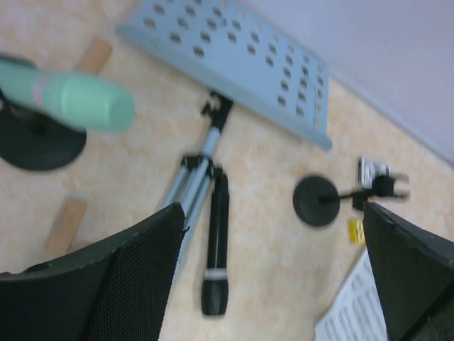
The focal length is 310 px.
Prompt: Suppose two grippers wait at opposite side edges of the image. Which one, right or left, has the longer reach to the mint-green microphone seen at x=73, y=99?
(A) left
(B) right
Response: (B)

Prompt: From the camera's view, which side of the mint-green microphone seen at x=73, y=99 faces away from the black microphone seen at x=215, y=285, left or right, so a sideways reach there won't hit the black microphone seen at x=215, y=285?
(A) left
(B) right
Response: (A)

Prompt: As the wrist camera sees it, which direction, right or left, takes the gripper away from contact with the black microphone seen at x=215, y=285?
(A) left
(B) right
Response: (B)

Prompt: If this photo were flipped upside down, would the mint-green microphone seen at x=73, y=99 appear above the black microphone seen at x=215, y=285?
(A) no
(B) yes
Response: (A)

